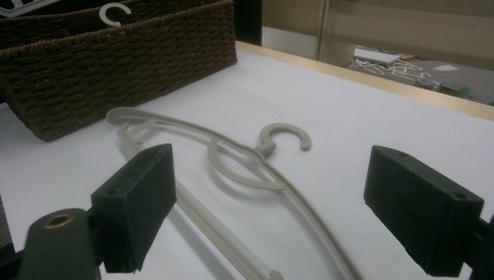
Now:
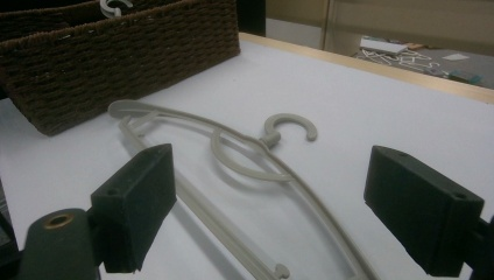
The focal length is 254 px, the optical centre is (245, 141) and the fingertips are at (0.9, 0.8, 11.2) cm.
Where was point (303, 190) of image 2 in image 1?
[297, 198]
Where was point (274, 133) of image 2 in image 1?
[269, 142]
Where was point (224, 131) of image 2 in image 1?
[220, 139]
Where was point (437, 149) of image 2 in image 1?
[426, 160]
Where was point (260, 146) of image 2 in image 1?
[256, 155]
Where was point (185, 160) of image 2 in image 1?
[183, 167]
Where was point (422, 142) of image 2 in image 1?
[412, 153]
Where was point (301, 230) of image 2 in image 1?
[295, 237]
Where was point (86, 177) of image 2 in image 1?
[85, 183]
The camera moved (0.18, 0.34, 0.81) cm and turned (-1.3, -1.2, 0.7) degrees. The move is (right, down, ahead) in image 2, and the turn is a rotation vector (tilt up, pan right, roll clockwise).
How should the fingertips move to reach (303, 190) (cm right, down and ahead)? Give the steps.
Same point in image 1: (297, 198)
Lens distortion: small
With the camera's turn undone = (297, 198) rotated by (1.3, 1.2, -0.7) degrees = (303, 192)
Shift in y = 192 - 190 = 2 px, too small to triangulate
Depth ≈ 23.1 cm
Right of the camera = (x - centre x) × depth / focal length = (303 - 245) × 23.1 / 254 = 5.3 cm
Down from the camera = (y - centre y) × depth / focal length = (190 - 141) × 23.1 / 254 = 4.5 cm
From the fingertips = (right, down, depth) - fingertips = (5.3, 4.5, 23.1) - (0.9, 0.8, 11.2) = (4.4, 3.7, 11.9) cm
Would the fingertips close on that exact spot? no
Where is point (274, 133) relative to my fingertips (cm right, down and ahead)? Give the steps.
Same point in image 1: (269, 142)
Lens distortion: small
With the camera's turn undone = (269, 142) rotated by (1.3, 1.2, -0.7) degrees = (274, 136)
Shift in y = 136 - 133 = 3 px, too small to triangulate
Depth ≈ 29.0 cm
Right of the camera = (x - centre x) × depth / focal length = (274 - 245) × 29.0 / 254 = 3.3 cm
Down from the camera = (y - centre y) × depth / focal length = (133 - 141) × 29.0 / 254 = -0.9 cm
From the fingertips = (right, down, depth) - fingertips = (3.3, -0.9, 29.0) - (0.9, 0.8, 11.2) = (2.4, -1.7, 17.8) cm
Would the fingertips close on that exact spot? no
